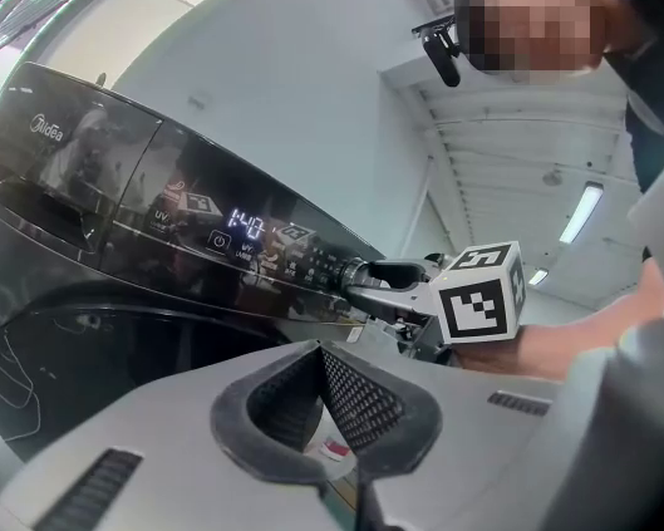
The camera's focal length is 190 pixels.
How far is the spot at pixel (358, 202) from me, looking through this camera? The spot at pixel (358, 202) sits about 135.2cm away.
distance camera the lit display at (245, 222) Close to 15.5cm.
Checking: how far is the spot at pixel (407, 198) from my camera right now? 181.2cm.
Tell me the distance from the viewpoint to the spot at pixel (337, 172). Maybe 114.4cm.
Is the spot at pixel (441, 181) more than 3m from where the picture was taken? No.
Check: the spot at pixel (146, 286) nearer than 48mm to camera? No.
